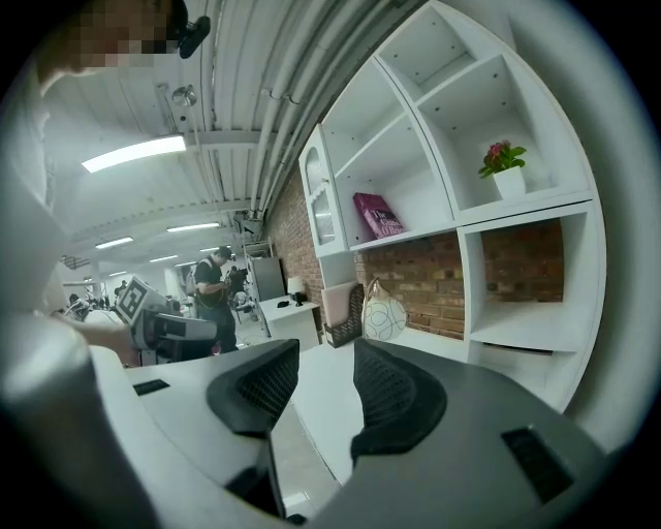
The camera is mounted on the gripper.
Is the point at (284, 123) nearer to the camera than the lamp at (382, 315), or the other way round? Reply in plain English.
It's the lamp at (382, 315).
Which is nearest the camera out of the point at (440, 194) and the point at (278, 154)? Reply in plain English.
the point at (440, 194)
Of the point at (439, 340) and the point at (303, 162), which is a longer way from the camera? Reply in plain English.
The point at (303, 162) is further away.
